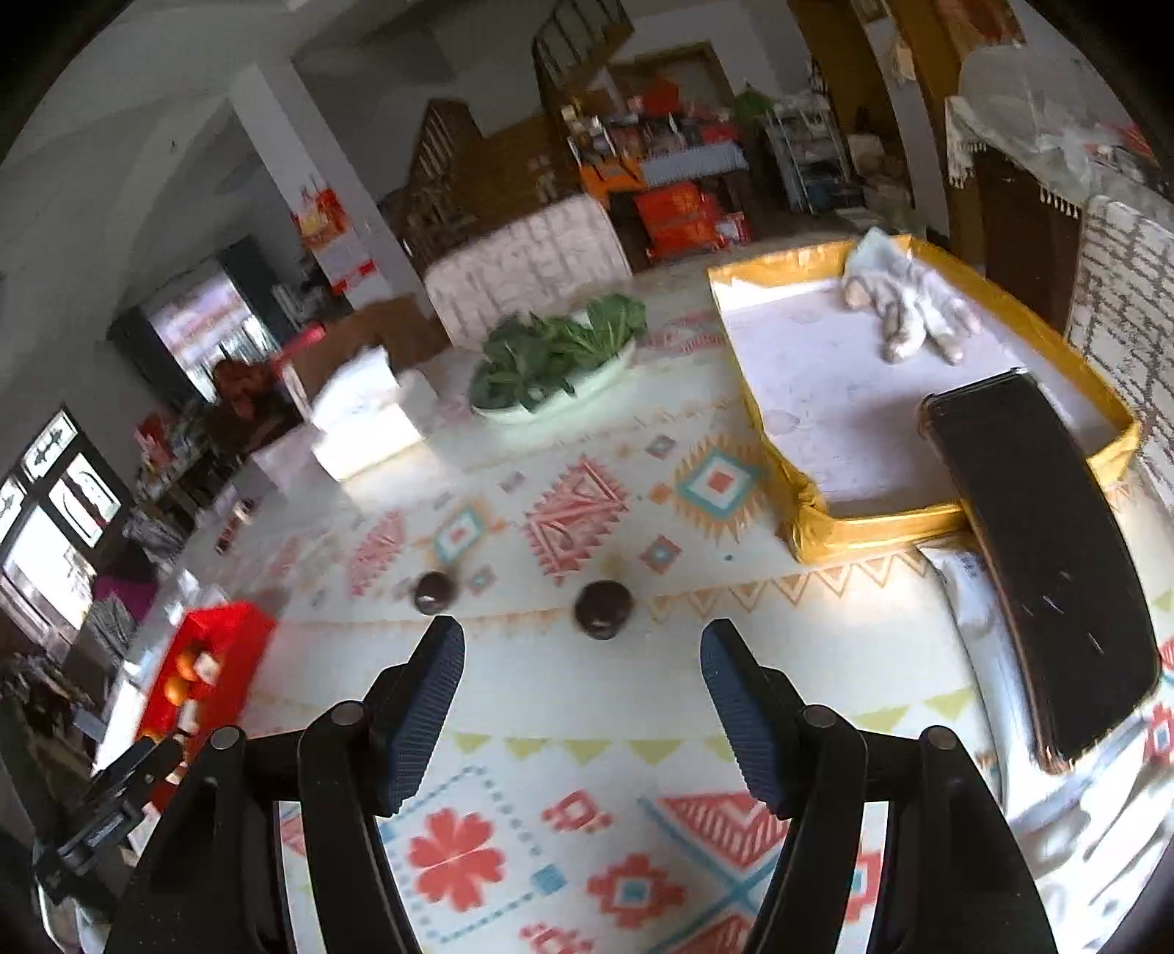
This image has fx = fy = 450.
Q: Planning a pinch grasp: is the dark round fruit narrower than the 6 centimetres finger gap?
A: yes
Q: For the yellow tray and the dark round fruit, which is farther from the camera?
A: the dark round fruit
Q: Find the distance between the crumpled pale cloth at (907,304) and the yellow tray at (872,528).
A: 22 centimetres
